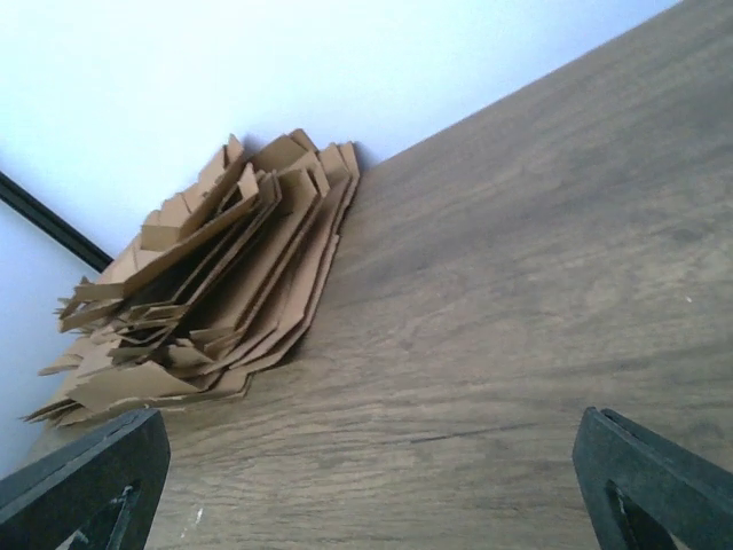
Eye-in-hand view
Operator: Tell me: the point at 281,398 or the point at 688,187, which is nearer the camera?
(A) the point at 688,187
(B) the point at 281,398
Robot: (A) the point at 688,187
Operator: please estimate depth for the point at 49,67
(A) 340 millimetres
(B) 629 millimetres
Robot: (B) 629 millimetres
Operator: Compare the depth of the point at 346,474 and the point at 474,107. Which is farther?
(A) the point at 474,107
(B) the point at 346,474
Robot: (A) the point at 474,107
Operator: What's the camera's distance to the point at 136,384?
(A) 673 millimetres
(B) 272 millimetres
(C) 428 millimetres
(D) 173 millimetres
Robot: (C) 428 millimetres
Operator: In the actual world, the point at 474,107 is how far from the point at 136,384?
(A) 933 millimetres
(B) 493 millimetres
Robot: (B) 493 millimetres
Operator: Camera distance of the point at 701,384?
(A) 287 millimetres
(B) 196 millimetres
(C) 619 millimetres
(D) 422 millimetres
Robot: (B) 196 millimetres
